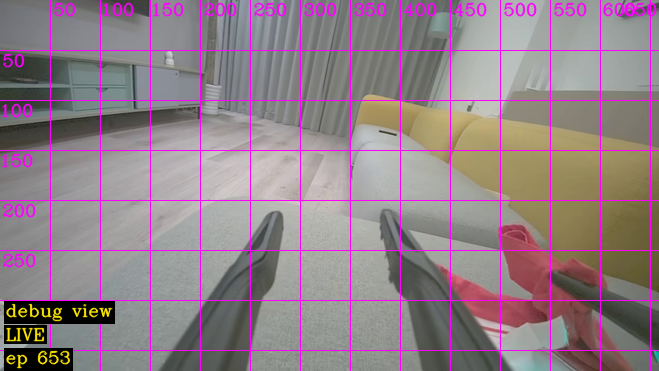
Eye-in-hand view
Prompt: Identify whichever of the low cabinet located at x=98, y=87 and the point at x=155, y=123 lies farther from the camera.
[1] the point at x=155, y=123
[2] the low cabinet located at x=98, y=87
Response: 1

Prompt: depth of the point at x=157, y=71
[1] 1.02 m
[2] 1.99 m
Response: 2

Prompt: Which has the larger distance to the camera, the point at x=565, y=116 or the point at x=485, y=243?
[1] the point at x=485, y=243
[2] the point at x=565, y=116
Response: 2

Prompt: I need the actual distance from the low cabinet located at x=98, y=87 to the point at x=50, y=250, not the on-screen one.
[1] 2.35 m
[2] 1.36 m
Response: 2

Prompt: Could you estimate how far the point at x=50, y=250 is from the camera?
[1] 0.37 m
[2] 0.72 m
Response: 2

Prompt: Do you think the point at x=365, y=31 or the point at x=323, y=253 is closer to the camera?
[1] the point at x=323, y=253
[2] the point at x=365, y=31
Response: 1

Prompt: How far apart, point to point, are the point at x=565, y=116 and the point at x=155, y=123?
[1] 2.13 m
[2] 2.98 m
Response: 2

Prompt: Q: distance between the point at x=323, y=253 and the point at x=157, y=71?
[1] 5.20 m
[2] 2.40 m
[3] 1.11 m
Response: 2

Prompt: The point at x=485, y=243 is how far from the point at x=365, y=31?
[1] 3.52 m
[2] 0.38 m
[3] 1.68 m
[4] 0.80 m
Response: 1

